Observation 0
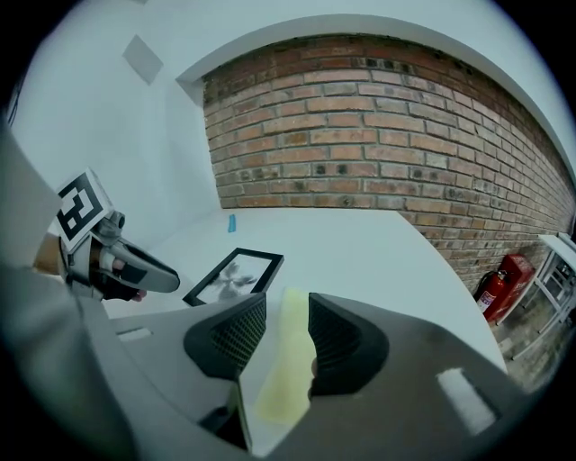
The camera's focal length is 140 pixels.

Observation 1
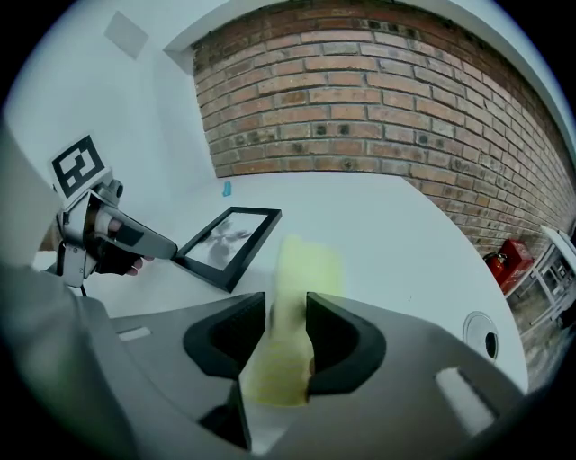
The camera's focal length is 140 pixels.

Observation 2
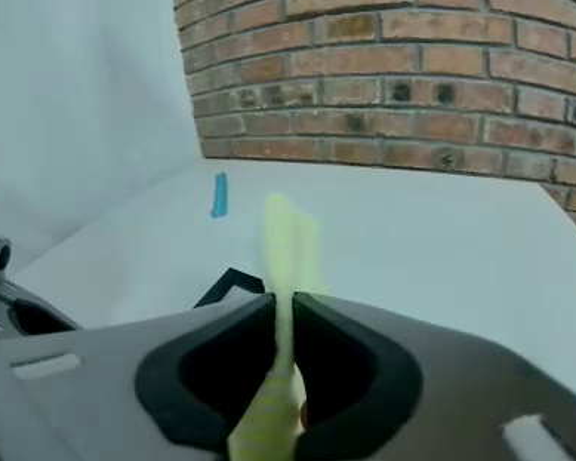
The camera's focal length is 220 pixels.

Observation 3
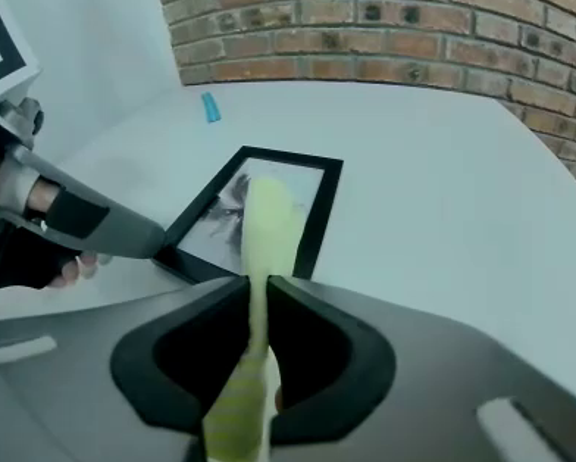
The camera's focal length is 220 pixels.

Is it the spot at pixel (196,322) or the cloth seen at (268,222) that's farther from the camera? the cloth seen at (268,222)
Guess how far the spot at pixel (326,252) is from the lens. approx. 158 millimetres
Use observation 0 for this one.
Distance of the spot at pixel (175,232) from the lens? approx. 446 millimetres
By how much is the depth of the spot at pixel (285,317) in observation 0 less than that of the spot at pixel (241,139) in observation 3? 113 millimetres
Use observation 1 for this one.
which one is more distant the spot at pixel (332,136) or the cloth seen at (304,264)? the spot at pixel (332,136)
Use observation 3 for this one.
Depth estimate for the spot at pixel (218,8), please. approx. 308 millimetres
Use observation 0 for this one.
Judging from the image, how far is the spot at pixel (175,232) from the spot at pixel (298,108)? approx. 662 millimetres
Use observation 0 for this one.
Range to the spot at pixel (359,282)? approx. 186 millimetres
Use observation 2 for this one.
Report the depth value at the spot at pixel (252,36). approx. 340 millimetres
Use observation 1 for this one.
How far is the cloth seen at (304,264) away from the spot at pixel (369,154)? approx. 471 millimetres
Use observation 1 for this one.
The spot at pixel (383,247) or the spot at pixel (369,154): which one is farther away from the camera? the spot at pixel (369,154)
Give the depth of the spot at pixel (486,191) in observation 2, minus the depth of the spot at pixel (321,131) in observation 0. -110 millimetres
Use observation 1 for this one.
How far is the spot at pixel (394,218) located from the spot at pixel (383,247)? approx. 86 millimetres
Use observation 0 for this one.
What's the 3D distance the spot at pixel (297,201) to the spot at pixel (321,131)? approx. 282 millimetres
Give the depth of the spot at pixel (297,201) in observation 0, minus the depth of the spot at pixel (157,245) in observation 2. 256 millimetres
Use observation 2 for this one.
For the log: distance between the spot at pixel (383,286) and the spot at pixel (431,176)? approx. 281 millimetres
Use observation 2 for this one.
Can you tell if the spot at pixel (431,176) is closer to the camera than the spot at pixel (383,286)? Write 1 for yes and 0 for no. 0
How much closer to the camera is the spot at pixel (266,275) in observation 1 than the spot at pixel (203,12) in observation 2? 194 millimetres
